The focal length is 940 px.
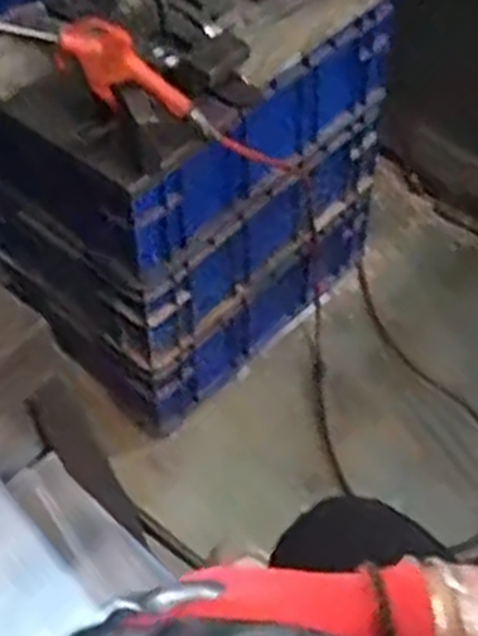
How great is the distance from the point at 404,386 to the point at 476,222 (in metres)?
0.363

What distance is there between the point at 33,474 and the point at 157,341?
0.498m

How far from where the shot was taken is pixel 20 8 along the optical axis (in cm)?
103.6

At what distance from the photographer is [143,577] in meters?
0.652

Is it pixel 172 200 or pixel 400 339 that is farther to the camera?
pixel 400 339

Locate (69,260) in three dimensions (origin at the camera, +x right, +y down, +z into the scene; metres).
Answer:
(-0.204, -0.071, 1.144)

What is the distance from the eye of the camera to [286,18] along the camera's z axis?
1089 millimetres

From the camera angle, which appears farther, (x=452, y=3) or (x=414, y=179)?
(x=414, y=179)

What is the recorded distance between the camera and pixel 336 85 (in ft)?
3.774

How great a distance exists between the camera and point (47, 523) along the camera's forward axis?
0.655 metres

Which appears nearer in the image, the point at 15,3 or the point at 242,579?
the point at 242,579

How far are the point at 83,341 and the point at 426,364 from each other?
1.762 feet

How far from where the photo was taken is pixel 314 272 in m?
1.393

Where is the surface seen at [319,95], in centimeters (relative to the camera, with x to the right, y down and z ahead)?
(10.0, -27.6, 114.3)

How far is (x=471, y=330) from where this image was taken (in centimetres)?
145.4

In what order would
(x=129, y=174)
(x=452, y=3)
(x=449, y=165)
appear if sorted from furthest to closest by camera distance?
(x=449, y=165)
(x=452, y=3)
(x=129, y=174)

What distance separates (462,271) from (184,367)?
0.497 meters

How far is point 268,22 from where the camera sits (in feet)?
3.588

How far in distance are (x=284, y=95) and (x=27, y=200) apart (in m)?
0.330

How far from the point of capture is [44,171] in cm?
102.8

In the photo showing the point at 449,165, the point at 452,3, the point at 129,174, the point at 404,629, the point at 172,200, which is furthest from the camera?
the point at 449,165

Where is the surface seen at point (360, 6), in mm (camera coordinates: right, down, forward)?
(145, -374, 1098)

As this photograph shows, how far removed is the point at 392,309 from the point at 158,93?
70.9cm
